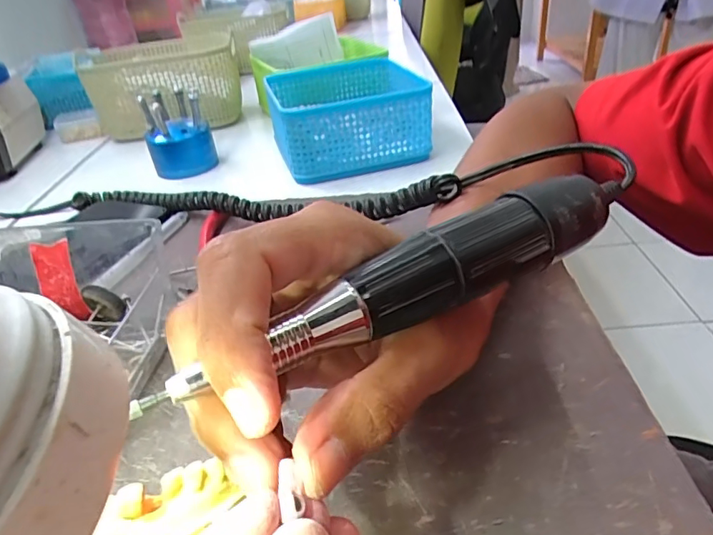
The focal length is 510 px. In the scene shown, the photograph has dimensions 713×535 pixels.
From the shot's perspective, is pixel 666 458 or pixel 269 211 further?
pixel 269 211

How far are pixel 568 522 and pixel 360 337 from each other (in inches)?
4.08

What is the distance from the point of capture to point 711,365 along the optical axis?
50.31 inches

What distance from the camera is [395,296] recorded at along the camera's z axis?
143mm

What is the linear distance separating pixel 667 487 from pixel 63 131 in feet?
2.09

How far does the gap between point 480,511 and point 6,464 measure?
15.7cm

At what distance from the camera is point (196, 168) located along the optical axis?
0.47m

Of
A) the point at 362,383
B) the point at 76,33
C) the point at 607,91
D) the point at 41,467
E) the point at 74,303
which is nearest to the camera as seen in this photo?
the point at 41,467

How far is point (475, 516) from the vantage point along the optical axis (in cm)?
18.0

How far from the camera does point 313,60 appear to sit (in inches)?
24.99

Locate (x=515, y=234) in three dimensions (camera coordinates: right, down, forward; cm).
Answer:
(5.1, -1.1, 16.2)

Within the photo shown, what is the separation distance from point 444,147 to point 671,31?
1544 mm

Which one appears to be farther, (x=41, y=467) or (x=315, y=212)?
(x=315, y=212)

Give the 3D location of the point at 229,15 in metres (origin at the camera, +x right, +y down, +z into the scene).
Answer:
(-0.170, -0.339, 0.686)

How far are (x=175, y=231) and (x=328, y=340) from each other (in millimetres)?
271

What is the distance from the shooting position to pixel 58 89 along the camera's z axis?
0.62 metres

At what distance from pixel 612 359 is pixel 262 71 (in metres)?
0.48

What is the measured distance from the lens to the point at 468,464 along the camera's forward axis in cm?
19.7

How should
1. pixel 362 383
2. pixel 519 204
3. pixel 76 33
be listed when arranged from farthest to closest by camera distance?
pixel 76 33 → pixel 519 204 → pixel 362 383

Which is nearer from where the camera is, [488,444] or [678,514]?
[678,514]

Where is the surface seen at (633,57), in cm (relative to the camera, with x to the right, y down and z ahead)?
(89.6, -68.0, 165.0)

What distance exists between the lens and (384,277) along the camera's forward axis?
0.14m

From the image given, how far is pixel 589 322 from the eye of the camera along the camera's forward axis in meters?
0.25
